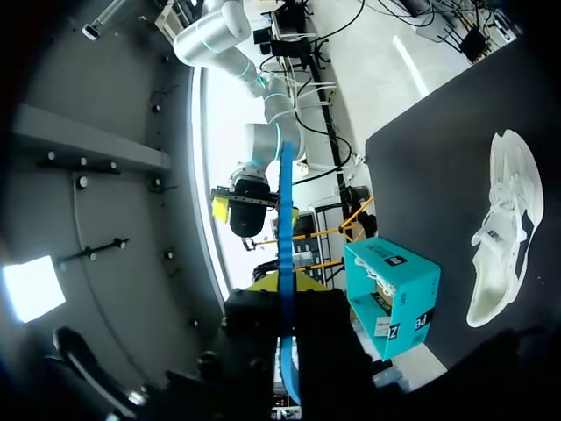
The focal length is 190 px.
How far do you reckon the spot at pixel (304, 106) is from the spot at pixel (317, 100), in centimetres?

About 30.0 centimetres

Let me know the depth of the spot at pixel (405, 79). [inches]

About 39.0 inches

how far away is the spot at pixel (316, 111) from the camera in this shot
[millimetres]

About 3135 millimetres

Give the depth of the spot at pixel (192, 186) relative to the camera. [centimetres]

About 292.0 centimetres

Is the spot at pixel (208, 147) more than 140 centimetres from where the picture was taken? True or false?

True

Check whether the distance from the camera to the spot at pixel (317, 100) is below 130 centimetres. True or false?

False

